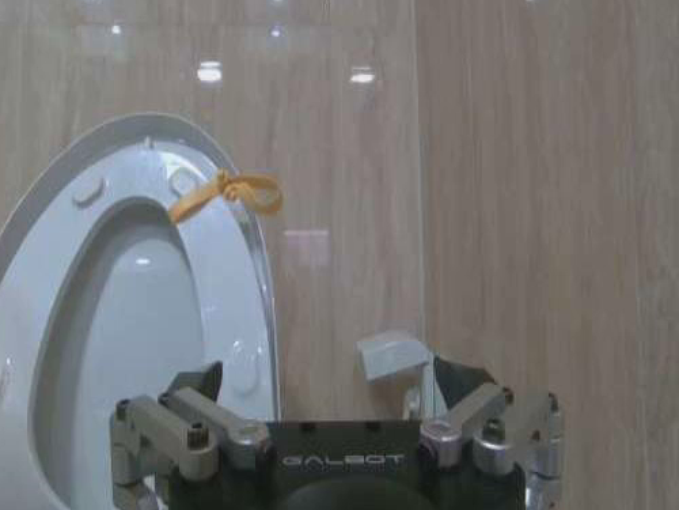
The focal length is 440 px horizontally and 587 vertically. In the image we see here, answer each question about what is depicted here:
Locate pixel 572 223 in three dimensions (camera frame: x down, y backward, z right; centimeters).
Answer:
(-2.5, -47.0, 24.0)

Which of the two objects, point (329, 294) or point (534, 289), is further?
point (329, 294)

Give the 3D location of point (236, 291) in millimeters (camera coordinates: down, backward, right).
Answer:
(34, -543, -127)

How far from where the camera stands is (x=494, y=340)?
638mm

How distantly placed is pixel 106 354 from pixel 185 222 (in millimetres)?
164

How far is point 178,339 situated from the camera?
57.0 cm

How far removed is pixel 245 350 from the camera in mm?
529

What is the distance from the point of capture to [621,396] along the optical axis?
0.41m

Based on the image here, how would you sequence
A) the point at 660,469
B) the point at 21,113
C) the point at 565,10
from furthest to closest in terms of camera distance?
1. the point at 21,113
2. the point at 565,10
3. the point at 660,469

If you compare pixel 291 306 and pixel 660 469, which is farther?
pixel 291 306

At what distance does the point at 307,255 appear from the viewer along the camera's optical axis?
0.92 metres

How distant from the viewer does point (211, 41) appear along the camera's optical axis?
91.3 cm

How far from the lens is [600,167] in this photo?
0.42m

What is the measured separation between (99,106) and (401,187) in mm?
638

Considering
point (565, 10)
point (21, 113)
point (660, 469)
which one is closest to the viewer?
point (660, 469)

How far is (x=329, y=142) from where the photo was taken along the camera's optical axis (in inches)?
37.04

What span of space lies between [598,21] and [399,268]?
0.57m

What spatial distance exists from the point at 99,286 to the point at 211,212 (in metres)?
0.17

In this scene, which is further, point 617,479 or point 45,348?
point 45,348

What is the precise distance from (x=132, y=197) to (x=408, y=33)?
2.178ft

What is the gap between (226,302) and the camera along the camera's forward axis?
542mm

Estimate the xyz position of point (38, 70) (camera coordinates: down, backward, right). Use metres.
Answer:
(-0.281, -0.858, -0.611)

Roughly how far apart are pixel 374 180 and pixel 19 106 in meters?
0.73
